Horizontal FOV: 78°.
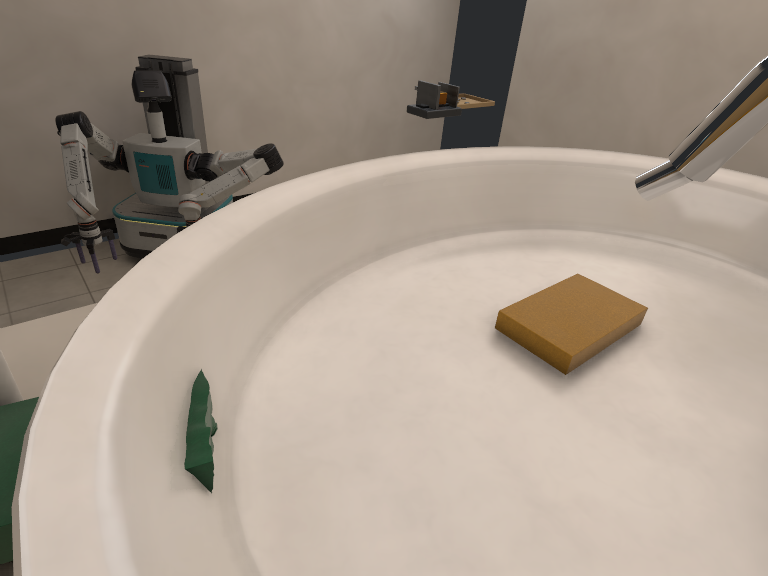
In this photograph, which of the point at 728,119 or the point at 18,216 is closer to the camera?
the point at 728,119

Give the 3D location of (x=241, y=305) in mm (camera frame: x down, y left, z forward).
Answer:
(23, 184, 609)

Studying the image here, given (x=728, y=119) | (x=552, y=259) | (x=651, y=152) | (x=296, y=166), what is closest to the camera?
(x=728, y=119)

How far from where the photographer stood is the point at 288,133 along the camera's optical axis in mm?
3032

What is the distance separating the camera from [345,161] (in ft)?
11.188

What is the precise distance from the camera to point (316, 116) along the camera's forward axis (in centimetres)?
310.1

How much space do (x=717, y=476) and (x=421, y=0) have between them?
3430mm

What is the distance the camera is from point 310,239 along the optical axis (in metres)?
0.756

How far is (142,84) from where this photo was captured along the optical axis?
6.706 ft

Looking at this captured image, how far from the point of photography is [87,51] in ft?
7.246

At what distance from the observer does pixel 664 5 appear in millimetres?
2325

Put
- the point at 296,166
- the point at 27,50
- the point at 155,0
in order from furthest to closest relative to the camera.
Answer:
1. the point at 296,166
2. the point at 155,0
3. the point at 27,50

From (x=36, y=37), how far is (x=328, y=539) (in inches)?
101.48

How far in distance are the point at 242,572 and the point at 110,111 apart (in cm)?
260.6

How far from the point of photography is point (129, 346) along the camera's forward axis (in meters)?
0.424

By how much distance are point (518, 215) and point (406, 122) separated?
2780mm

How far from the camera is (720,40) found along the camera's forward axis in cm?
219.2

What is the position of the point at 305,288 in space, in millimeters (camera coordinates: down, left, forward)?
(1, 124, 747)

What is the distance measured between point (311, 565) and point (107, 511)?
196mm

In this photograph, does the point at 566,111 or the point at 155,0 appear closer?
the point at 155,0

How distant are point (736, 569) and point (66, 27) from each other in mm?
2824

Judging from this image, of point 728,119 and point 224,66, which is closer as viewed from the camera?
point 728,119

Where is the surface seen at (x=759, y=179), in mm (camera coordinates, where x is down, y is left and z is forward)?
(-227, -784, 986)
